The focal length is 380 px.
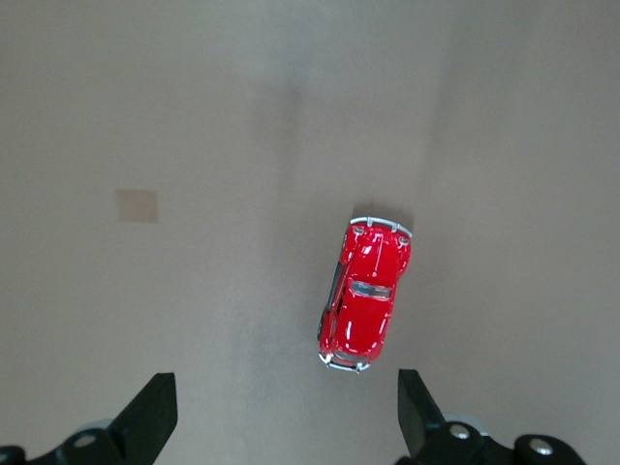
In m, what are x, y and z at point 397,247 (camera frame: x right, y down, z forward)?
(0.056, 0.007, 0.250)

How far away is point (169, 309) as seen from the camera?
28.4 centimetres

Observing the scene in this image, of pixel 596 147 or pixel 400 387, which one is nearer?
pixel 400 387

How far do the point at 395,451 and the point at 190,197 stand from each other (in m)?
0.27

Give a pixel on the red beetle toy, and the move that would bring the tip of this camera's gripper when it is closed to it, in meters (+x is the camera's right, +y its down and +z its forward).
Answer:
[365, 295], offset (0.045, -0.023, 0.085)

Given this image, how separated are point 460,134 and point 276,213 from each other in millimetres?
135

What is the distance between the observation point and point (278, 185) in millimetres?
258

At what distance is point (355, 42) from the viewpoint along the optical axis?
0.766ft

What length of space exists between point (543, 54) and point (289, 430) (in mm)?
332

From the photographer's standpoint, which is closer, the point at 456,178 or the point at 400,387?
the point at 400,387

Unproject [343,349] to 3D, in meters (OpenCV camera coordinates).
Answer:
(0.021, 0.079, 0.262)

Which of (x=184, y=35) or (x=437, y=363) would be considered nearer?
(x=184, y=35)

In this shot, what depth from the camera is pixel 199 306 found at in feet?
0.93

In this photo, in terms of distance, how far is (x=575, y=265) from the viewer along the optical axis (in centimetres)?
27.1

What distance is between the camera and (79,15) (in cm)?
23.1

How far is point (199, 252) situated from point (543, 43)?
265 mm

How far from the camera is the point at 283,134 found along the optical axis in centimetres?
24.9

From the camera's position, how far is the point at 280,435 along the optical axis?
31.3cm
